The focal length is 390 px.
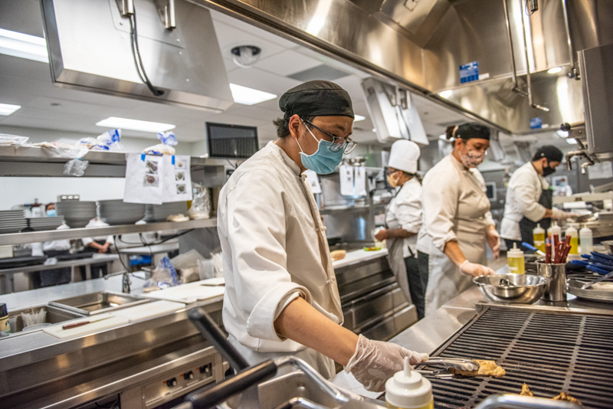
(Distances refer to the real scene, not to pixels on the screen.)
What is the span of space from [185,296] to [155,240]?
19.8 ft

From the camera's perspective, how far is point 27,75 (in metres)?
4.50

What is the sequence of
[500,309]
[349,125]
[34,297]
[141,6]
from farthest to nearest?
[34,297], [141,6], [500,309], [349,125]

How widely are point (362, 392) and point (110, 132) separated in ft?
6.95

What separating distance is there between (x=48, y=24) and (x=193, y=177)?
5.16 ft

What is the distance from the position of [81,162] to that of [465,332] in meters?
2.08

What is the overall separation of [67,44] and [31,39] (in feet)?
7.96

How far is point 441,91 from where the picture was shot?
9.25 feet

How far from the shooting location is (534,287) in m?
1.53

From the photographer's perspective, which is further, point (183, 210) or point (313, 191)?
point (313, 191)

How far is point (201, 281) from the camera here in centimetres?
278

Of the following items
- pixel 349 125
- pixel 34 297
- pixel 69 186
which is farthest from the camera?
pixel 69 186

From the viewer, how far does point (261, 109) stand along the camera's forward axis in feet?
21.5

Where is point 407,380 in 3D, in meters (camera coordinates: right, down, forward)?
(0.15, 0.26, 0.58)

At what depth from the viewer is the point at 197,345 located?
2.17 metres

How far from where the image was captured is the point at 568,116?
154 inches

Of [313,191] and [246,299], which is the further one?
[313,191]

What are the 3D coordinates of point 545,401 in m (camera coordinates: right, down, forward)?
(0.31, 0.26, 0.51)

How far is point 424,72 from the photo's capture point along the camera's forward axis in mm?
2795

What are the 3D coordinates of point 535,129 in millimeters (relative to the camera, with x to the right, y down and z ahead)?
(2669, -878, 4555)

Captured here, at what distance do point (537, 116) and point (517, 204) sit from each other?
1.07m

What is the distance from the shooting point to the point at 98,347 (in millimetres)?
1780

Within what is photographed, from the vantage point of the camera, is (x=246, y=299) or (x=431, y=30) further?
(x=431, y=30)
